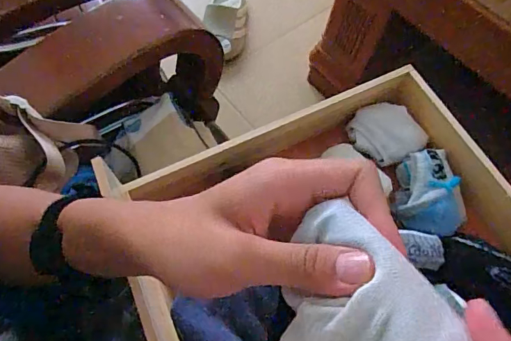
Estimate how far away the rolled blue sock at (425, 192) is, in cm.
48.1
